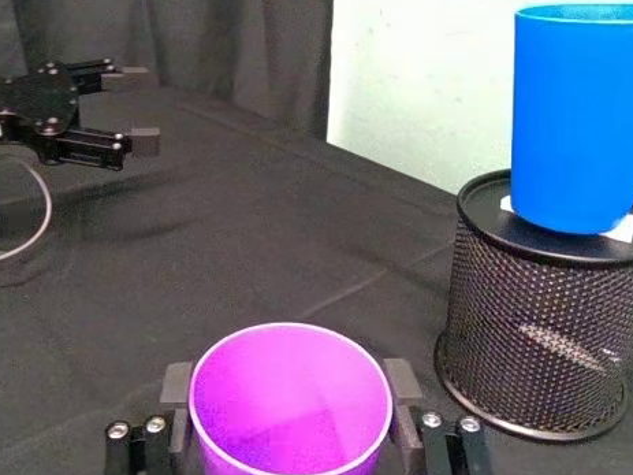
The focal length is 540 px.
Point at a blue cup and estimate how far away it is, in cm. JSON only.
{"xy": [599, 118], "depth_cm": 18.7}
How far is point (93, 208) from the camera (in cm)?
47.6
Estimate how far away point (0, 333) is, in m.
0.324
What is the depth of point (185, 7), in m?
0.837
